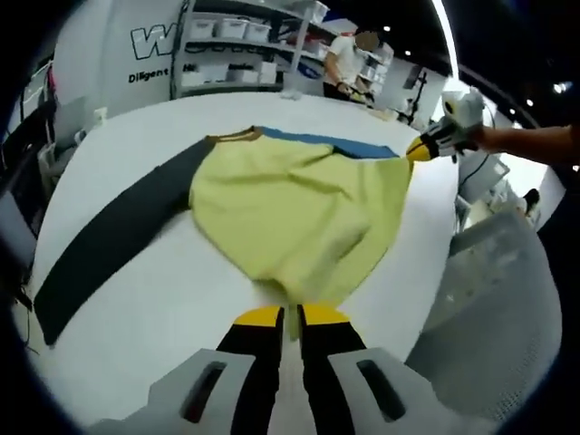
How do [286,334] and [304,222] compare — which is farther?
[304,222]

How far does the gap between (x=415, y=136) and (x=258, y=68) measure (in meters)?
2.029

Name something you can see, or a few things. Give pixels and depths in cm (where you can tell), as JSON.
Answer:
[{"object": "dark sleeve", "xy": [109, 240]}, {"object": "collar", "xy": [234, 137], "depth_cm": 38.5}, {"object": "garment", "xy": [290, 204], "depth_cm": 25.5}, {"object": "white table", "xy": [136, 299]}]

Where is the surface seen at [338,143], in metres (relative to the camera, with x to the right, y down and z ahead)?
(0.120, -0.198, 0.483)

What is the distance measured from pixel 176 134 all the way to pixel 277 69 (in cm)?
272.7

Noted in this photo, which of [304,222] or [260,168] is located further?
[260,168]

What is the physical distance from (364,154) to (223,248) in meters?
0.432

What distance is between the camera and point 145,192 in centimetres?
21.5

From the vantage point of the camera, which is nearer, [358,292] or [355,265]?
[358,292]

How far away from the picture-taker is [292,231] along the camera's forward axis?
22.0 centimetres

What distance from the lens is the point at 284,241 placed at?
0.679 ft

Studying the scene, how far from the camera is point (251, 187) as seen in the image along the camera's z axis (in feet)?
0.866

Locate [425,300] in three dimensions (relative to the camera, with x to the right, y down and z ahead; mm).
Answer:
(162, 102, 180)

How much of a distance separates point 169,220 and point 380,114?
62.51 inches

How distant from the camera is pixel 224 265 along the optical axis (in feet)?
0.568

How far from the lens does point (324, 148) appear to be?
1.304 ft

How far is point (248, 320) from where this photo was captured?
0.280ft

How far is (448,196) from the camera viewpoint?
0.438 meters
